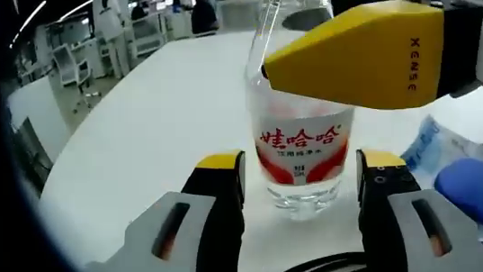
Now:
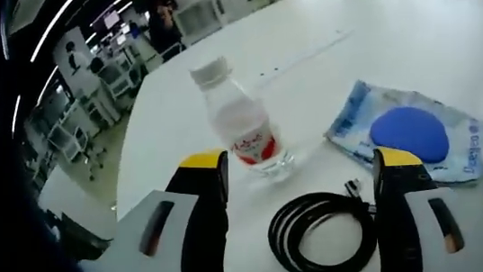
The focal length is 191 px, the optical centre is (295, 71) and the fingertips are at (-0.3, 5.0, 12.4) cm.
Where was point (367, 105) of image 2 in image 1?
[434, 149]
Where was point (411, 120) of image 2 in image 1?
[477, 174]
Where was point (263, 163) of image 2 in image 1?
[302, 187]
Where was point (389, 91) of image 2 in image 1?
[458, 137]
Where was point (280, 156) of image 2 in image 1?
[330, 184]
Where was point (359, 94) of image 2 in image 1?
[428, 132]
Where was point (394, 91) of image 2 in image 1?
[462, 138]
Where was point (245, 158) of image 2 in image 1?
[273, 168]
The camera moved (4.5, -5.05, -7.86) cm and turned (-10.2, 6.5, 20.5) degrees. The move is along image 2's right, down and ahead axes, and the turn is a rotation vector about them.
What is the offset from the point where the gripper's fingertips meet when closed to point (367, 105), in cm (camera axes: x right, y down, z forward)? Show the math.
In image 1: (434, 149)
Lens distortion: too large to triangulate
Depth ≈ 26.4 cm
Right of the camera ≈ 10.5 cm
Down from the camera ≈ 5.1 cm
From the fingertips = (right, down, depth) - fingertips = (10.5, 5.1, 26.4) - (-0.3, 5.0, 12.4) = (10.8, 0.1, 14.0) cm
Would closing now pinch that exact spot? no
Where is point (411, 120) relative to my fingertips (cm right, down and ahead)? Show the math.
In image 1: (477, 174)
Lens distortion: too large to triangulate
Depth ≈ 21.4 cm
Right of the camera ≈ 15.3 cm
Down from the camera ≈ 6.5 cm
From the fingertips = (right, down, depth) - fingertips = (15.3, 6.5, 21.4) - (-0.3, 5.0, 12.4) = (15.6, 1.5, 9.0) cm
Would closing now pinch that exact spot? no
